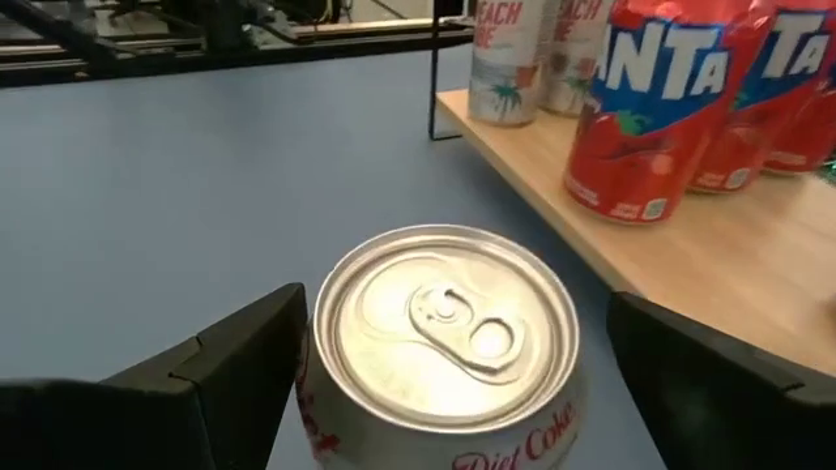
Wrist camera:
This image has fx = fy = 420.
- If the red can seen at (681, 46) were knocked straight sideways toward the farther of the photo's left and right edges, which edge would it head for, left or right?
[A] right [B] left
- B
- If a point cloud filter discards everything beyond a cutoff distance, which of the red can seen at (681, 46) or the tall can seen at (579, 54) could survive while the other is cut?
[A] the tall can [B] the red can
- B
